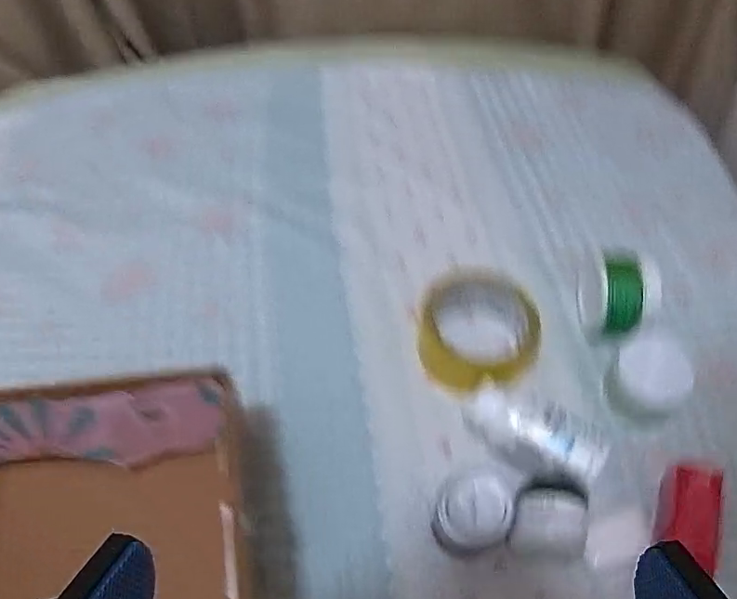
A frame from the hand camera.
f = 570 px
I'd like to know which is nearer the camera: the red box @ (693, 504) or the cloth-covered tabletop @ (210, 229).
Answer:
the red box
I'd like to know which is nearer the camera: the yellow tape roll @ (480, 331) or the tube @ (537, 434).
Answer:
the tube
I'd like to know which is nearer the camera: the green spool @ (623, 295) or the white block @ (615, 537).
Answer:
the white block
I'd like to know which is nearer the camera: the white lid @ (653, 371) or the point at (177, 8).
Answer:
the white lid @ (653, 371)
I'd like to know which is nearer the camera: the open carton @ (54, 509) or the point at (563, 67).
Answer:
the open carton @ (54, 509)
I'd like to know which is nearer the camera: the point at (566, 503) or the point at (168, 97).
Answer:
the point at (566, 503)
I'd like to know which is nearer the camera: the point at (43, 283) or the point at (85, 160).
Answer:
the point at (43, 283)
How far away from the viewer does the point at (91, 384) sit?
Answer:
approx. 35 centimeters
